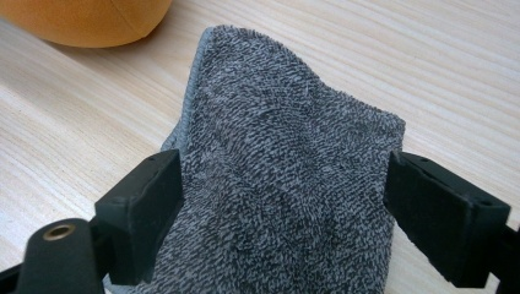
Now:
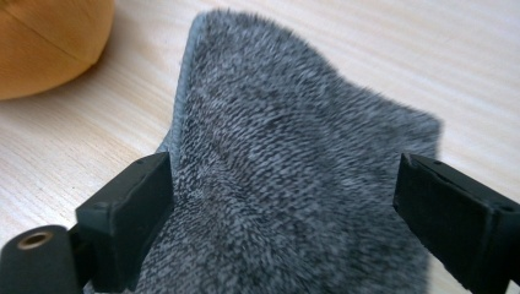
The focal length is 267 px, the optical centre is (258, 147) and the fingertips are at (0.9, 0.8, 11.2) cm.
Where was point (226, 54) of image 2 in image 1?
[228, 60]
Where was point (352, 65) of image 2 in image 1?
[334, 74]
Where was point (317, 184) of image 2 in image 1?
[299, 164]
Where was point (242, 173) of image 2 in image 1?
[239, 155]
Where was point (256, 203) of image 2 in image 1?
[250, 179]
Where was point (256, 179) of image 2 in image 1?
[251, 158]
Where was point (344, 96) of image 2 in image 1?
[324, 97]
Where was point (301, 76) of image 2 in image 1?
[289, 79]
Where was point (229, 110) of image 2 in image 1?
[230, 104]
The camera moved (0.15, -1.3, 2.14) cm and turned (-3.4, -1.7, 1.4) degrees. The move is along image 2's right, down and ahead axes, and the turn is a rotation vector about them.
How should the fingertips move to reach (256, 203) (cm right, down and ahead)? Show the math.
In image 1: (250, 179)
Lens distortion: small
Without the rotation = (250, 179) rotated by (3.4, 1.7, -1.4) degrees = (259, 163)
Disparity in y = 163 - 203 = -40 px
Pixels from centre = 163 - 147 = 16 px
Depth = (focal length * move down - pixels from centre * move ahead) / disparity = (267 * (-1.3) - 16 * 2.14) / (-40) = (-347.1 - 34.24) / (-40) = -381.34 / (-40) = 9.5 cm
Right of the camera = (x - centre x) * depth / focal length = (256 - 258) * 9.5 / 267 = -0.1 cm
Down from the camera = (y - centre y) * depth / focal length = (203 - 147) * 9.5 / 267 = 2.0 cm
Offset = (right, down, depth) - fingertips = (-0.1, 2.0, 9.5) - (0.9, 0.8, 11.2) = (-1.0, 1.2, -1.7) cm
Would closing now pinch that exact spot? yes
